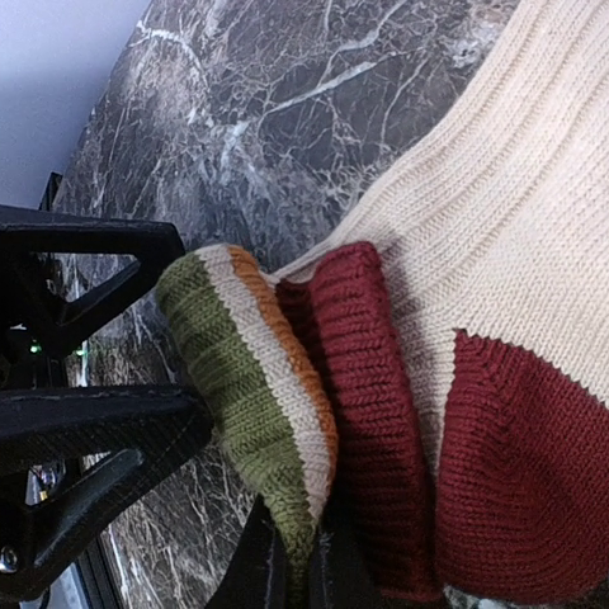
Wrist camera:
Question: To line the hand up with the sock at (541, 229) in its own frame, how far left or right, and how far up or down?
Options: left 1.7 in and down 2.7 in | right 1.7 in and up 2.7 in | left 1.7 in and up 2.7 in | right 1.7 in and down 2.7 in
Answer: right 1.7 in and up 2.7 in

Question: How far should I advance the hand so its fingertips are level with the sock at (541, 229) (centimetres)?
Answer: 0.6 cm

